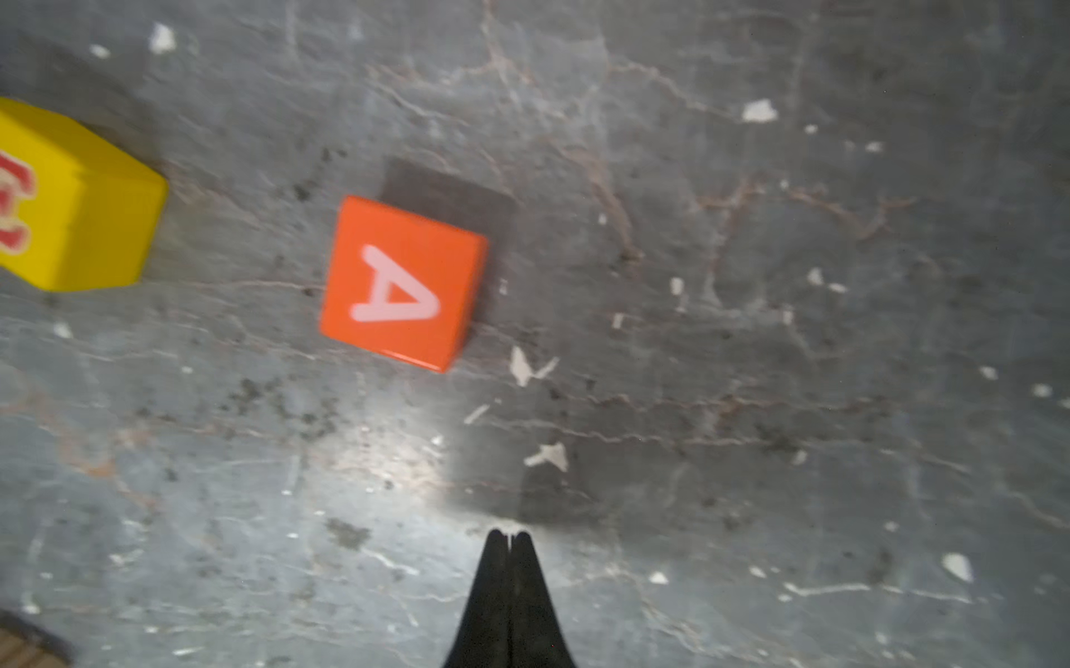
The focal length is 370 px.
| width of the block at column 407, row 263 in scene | 3.1 cm |
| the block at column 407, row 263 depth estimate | 7.8 cm |
